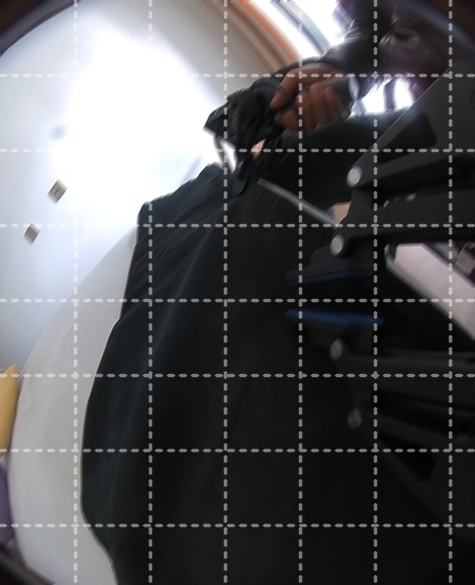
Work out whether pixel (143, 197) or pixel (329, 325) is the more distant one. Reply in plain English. pixel (143, 197)
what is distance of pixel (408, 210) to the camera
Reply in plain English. About 4.7 centimetres.
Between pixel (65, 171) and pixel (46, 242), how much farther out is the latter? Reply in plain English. Depth difference is 13.7 centimetres.
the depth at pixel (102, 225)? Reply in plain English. It's about 112.6 centimetres away.
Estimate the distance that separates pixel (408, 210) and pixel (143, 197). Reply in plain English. The distance is about 138.8 centimetres.
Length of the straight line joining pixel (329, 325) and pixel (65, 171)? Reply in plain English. approx 151.4 centimetres
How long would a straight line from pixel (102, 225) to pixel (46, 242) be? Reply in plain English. About 42.7 centimetres apart.
